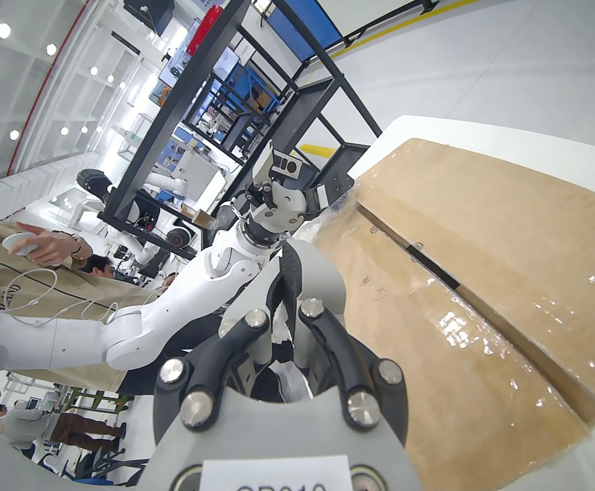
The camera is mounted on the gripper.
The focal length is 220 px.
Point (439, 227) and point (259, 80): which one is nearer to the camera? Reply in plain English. That's point (439, 227).
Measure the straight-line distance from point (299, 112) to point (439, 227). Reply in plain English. 0.813m or so.
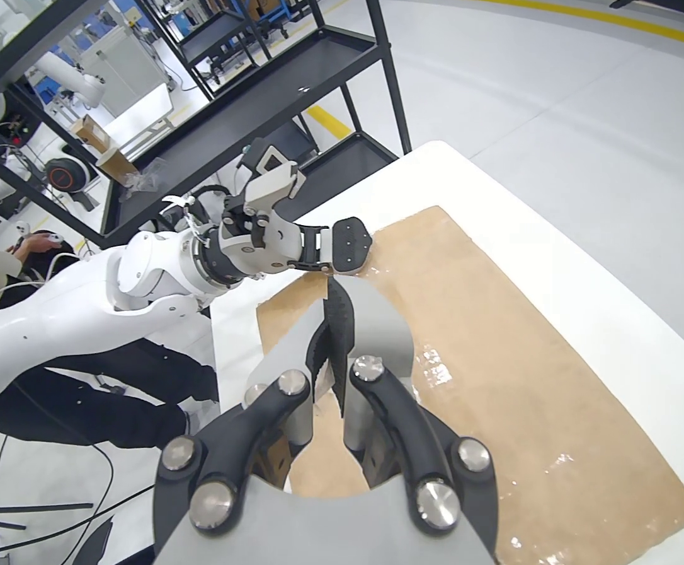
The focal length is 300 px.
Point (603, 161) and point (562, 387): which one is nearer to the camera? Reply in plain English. That's point (562, 387).
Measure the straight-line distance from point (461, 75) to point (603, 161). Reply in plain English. 0.958m or so.
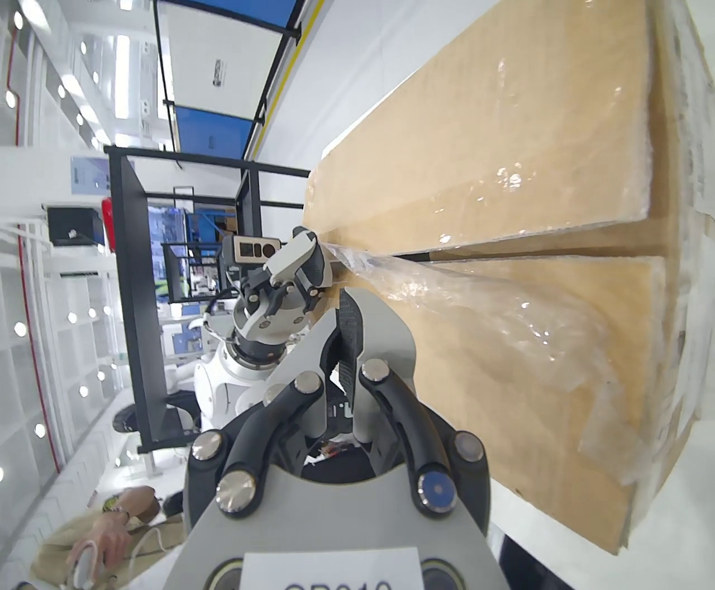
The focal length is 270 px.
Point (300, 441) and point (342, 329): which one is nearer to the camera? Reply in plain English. That's point (300, 441).
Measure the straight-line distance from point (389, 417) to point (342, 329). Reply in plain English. 0.039m or so.
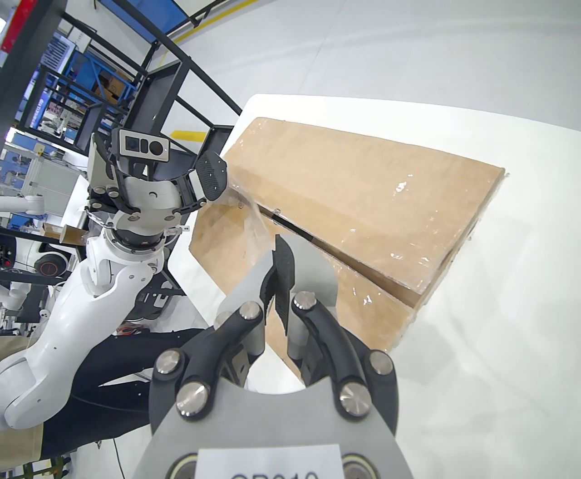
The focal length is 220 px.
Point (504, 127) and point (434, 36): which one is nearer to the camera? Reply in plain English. That's point (504, 127).
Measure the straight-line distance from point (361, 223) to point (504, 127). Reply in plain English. 0.295m or so.
